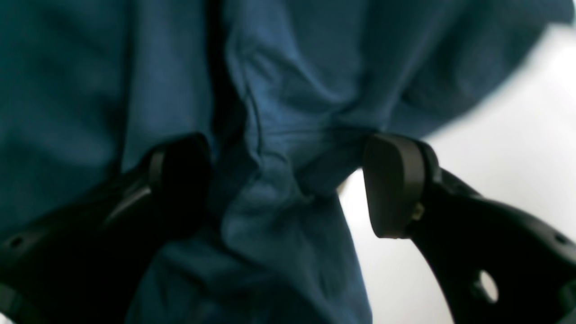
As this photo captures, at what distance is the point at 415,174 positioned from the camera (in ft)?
0.238

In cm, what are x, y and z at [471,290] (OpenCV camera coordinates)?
(4.7, 3.3, 6.4)

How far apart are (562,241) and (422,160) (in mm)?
34

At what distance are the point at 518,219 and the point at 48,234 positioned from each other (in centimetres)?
10.6

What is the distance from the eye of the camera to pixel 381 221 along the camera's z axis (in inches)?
3.31

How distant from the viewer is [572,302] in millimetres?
44

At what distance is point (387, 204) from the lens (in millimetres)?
80

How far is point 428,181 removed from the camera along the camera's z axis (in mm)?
73

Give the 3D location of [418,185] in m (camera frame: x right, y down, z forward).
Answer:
(0.038, 0.006, 0.073)

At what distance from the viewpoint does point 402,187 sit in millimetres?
73

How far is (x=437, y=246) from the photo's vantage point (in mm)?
73

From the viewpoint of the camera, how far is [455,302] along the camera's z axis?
6.8 cm
